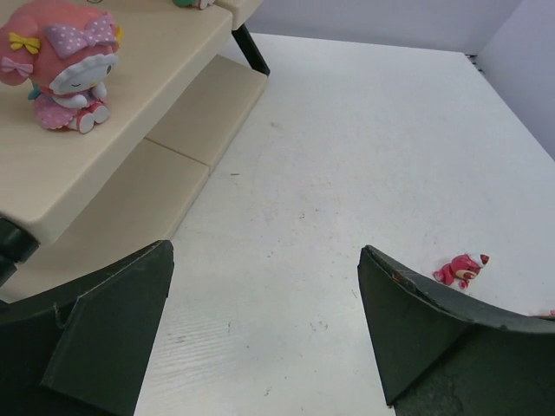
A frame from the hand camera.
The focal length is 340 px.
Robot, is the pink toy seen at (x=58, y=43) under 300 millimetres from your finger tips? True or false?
True.
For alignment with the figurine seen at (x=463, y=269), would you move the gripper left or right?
right
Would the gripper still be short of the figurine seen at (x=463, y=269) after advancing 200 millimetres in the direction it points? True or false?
False.
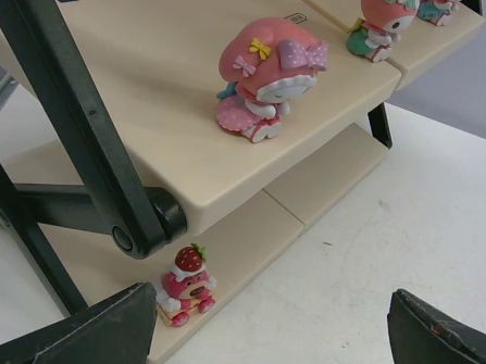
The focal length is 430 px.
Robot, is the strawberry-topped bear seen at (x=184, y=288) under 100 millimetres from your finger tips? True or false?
False.
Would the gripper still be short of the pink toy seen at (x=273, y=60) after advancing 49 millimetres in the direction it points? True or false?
True.
